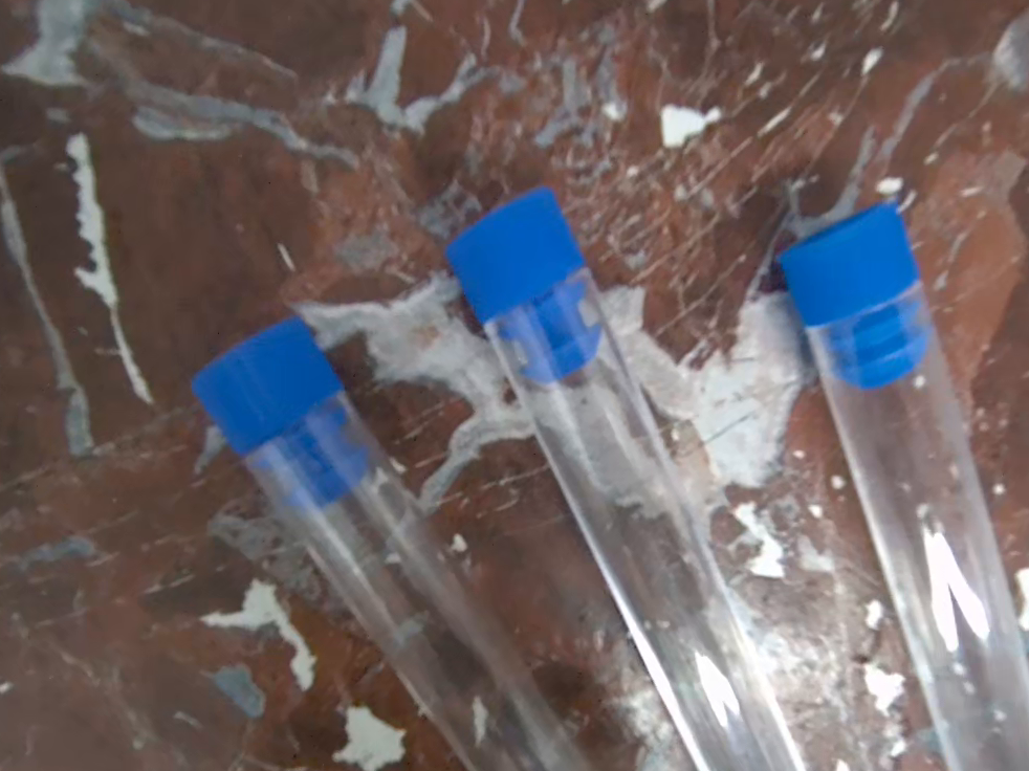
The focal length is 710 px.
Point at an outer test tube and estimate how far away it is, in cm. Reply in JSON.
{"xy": [854, 282], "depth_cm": 9.1}
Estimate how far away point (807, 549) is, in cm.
11.0
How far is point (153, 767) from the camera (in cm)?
10.2
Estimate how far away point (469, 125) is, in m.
0.095
